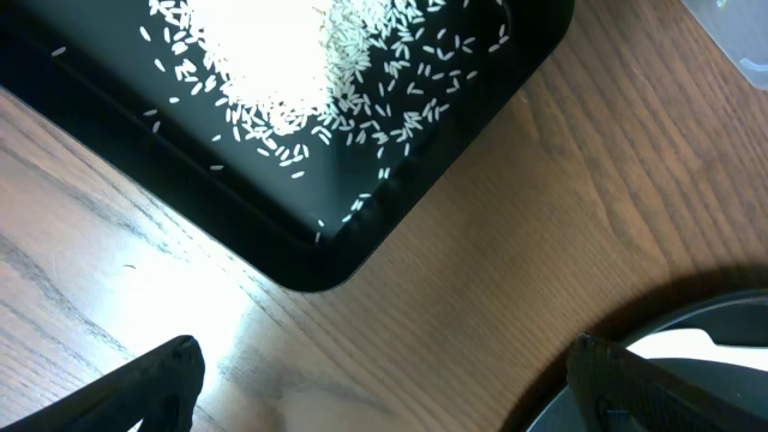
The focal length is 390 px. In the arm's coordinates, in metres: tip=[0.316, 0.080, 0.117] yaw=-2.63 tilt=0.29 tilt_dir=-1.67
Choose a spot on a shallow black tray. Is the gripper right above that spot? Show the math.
Shallow black tray: pixel (76, 85)
Going straight down, the gripper lands at: (349, 236)
Offset right in the picture: about -0.122 m
Offset up in the picture: about 0.072 m
Picture right, in the arm's axes = (cos(yaw), sin(yaw)) = (cos(-2.63), sin(-2.63)) = (-0.872, -0.490)
Picture up, in the arm's axes = (-sin(yaw), cos(yaw)) = (0.490, -0.872)
Move = offset right * picture right + offset up * picture up = -0.122 * (-0.872, -0.490) + 0.072 * (0.490, -0.872) = (0.142, -0.003) m
New position = tip + move = (0.316, 0.080) + (0.142, -0.003) = (0.458, 0.077) m
Distance to move = sqrt(0.142^2 + (-0.003)^2) = 0.142 m
Lined up (within 0.02 m)? 0.142 >= 0.02, so no
